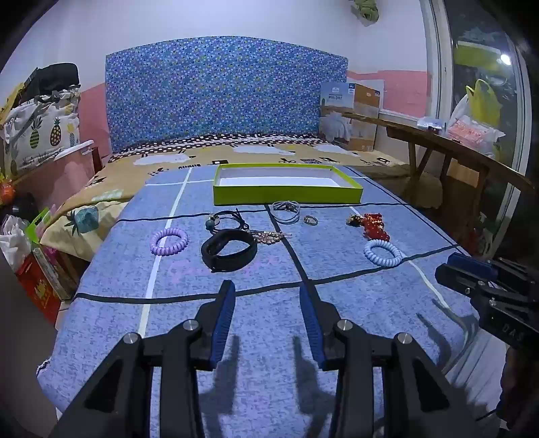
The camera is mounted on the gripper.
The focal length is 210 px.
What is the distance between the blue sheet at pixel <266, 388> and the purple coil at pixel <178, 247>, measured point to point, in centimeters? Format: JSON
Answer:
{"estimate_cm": 18.5}
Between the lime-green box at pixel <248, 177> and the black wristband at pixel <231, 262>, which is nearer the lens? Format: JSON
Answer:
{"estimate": "black wristband"}
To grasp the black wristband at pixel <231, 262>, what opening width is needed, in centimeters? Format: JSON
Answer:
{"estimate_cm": 6.2}
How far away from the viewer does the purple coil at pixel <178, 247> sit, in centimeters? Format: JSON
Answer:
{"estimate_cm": 23.6}
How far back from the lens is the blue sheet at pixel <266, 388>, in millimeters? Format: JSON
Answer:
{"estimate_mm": 112}
